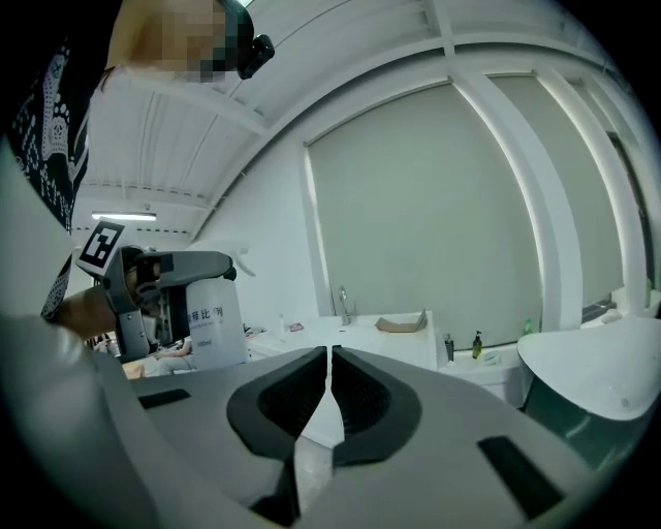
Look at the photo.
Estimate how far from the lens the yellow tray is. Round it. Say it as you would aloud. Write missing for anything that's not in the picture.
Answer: missing
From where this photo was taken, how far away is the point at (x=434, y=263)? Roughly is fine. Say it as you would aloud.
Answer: nine hundred fourteen millimetres
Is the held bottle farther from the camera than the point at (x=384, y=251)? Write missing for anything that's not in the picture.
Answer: no
